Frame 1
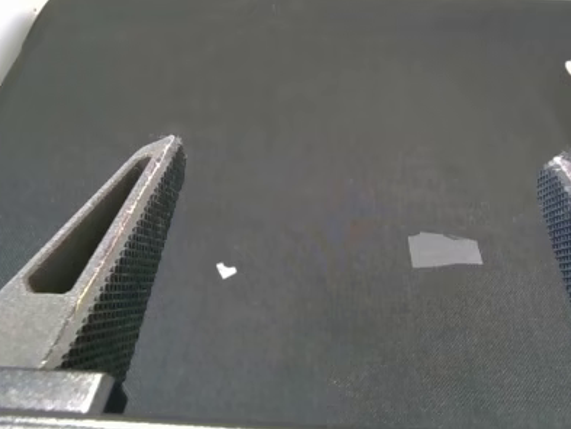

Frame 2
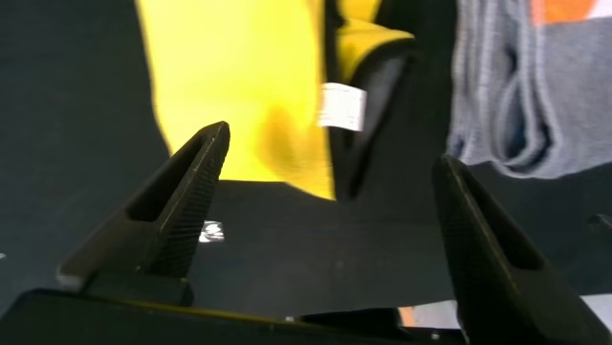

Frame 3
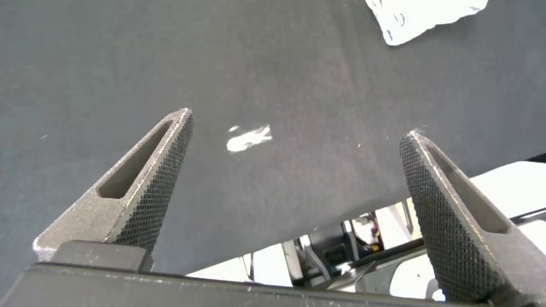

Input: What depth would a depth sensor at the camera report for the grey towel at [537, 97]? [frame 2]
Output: 7.3 in.
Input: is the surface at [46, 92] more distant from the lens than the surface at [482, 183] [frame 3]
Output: No.
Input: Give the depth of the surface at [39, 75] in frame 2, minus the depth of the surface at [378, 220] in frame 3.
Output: -7.6 in.
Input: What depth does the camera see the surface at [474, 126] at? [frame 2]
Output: 9.0 in.
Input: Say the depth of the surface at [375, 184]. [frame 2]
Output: 11.2 in.
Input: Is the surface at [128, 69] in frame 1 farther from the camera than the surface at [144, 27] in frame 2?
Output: Yes.
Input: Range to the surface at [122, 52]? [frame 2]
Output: 8.1 in.
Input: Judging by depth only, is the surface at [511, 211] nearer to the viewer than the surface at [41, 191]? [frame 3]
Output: No.
